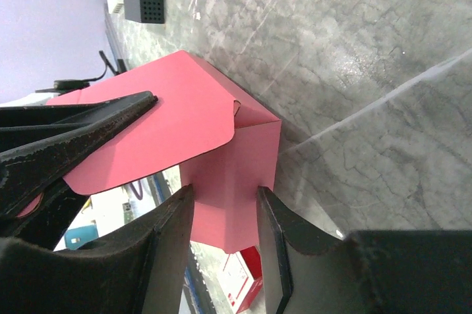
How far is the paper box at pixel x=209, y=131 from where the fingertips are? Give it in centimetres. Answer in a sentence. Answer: Distance from the claw tips to the paper box at pixel x=209, y=131 is estimated at 4.2 centimetres.
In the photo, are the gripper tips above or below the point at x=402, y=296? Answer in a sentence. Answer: In the photo, the gripper tips are above the point at x=402, y=296.
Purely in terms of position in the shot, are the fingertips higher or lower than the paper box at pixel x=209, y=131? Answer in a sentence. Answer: The fingertips are lower in the shot.
